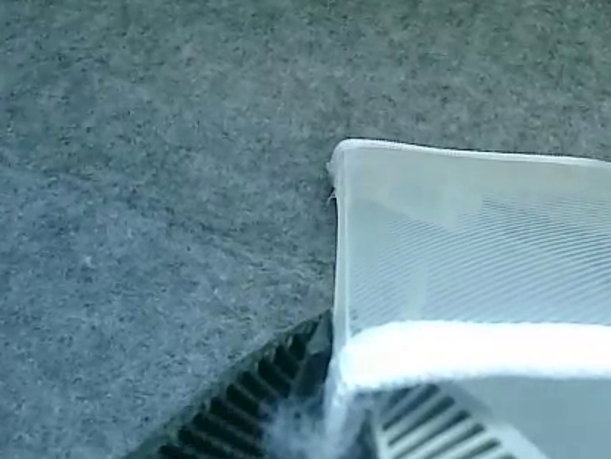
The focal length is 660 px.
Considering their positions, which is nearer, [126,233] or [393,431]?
[393,431]

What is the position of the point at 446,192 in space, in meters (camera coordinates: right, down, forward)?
(0.056, -0.015, 0.262)

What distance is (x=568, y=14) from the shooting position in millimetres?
314

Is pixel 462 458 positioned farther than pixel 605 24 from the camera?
No

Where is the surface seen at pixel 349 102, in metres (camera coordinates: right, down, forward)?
(0.020, -0.058, 0.303)

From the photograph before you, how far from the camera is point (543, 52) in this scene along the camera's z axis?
30.7cm

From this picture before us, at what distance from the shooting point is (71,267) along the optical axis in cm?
28.3

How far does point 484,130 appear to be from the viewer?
0.29 metres

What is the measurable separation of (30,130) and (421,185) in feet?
0.57

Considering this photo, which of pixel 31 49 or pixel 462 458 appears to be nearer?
pixel 462 458

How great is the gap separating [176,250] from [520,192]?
144 millimetres

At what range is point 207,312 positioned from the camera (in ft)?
0.90

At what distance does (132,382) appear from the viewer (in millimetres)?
266

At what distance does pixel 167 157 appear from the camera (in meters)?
0.30

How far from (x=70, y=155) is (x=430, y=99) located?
0.530 feet

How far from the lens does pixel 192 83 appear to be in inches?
12.20

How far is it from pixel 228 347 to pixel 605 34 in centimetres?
22.6

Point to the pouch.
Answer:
(545,263)
